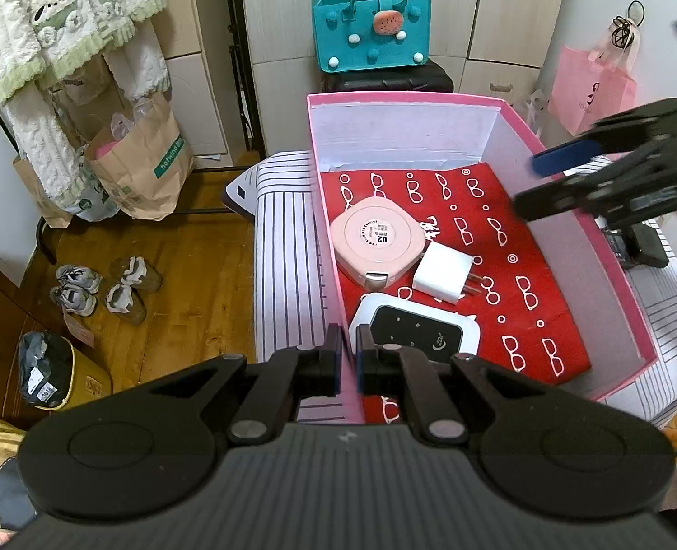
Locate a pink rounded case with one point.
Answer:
(377, 241)

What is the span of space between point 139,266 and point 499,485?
3.891 feet

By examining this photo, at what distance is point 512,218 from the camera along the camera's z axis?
30.0 cm

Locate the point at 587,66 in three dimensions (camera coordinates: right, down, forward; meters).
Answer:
(0.736, -0.601, 0.643)

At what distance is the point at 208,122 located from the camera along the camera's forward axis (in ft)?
3.625

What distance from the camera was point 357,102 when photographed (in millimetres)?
279

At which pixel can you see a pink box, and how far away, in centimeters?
(404,99), 27.9 centimeters

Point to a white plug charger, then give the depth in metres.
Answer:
(441, 272), 0.264 metres

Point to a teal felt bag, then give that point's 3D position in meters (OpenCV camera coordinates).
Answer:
(371, 29), at (0.076, -0.590, 0.654)

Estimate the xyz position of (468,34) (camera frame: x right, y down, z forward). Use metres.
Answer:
(0.417, -0.767, 0.820)

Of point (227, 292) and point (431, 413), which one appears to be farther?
point (227, 292)

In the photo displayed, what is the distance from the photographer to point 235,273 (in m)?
1.057

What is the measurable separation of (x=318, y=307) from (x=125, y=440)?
0.731 feet

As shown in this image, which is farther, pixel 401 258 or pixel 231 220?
pixel 231 220

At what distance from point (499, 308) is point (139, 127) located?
98.6cm

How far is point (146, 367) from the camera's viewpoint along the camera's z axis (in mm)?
880

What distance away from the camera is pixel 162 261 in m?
1.079

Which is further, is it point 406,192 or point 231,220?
point 231,220

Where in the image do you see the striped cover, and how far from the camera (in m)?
(287, 254), 0.302 m

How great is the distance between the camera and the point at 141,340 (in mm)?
927

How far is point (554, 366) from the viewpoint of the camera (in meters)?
0.220

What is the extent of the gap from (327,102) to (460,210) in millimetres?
166
